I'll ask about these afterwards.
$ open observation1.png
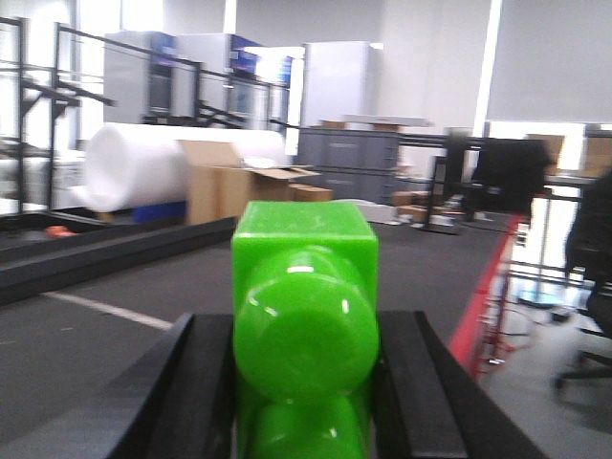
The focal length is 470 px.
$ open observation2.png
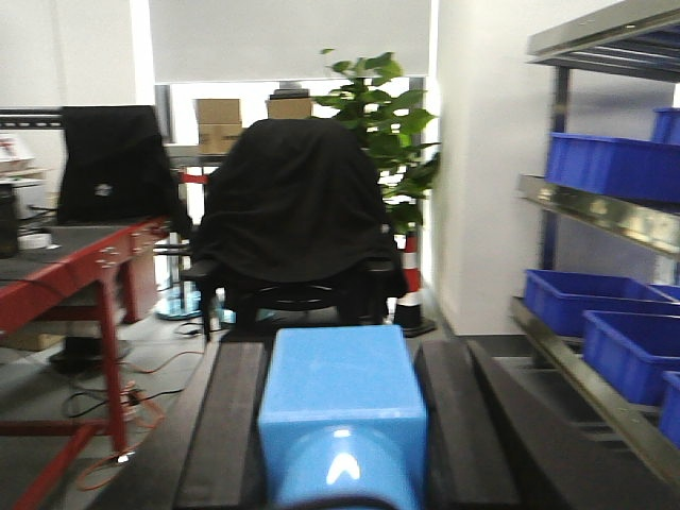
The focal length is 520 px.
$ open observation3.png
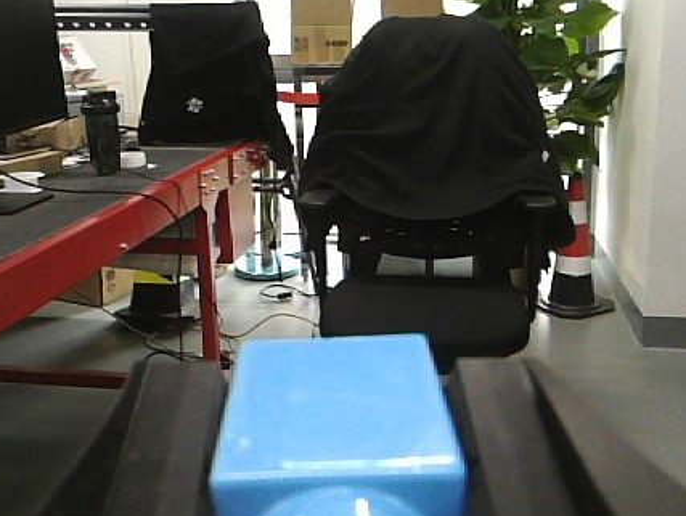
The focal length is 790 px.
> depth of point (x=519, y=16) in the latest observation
283 centimeters
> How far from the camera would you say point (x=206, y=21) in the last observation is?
217 centimeters
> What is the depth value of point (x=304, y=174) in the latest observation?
206 centimeters
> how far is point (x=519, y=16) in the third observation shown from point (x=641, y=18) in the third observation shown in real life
44 centimeters
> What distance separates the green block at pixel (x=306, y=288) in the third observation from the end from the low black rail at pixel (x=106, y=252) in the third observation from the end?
127 centimeters
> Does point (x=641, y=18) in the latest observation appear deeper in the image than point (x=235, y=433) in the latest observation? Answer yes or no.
yes
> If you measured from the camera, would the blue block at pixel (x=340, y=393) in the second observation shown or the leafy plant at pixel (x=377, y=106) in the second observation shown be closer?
the blue block
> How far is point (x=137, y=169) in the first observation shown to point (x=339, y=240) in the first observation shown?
181 centimeters
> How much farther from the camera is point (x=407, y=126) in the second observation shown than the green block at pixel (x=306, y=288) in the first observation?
257 centimeters
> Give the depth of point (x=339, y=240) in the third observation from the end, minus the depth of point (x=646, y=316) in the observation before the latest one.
-155 centimeters
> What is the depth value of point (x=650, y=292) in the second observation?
197 centimeters
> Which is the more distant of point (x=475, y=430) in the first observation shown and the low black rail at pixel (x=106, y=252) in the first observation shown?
the low black rail at pixel (x=106, y=252) in the first observation shown
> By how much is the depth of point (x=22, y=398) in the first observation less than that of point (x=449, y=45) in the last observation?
133 centimeters
